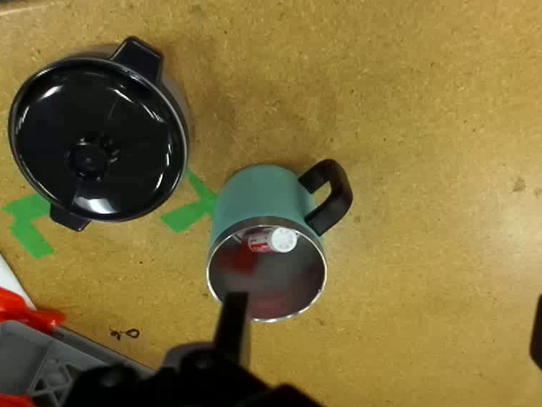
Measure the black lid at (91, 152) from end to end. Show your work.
True size ≈ 11.6 cm
Edge pixels: (66, 210), (128, 68)
Size in the image = √((128 − 66)² + (210 − 68)²) = 155 px
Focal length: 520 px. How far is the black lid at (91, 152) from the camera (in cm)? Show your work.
Distance = focal length × true size / size in the image = 520 × 11.6 / 155 = 38.9 cm
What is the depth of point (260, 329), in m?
0.560
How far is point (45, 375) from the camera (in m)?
0.487
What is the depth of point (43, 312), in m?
0.522
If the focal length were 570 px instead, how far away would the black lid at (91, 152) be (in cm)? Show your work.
Distance = focal length × true size / size in the image = 570 × 11.6 / 155 = 42.7 cm
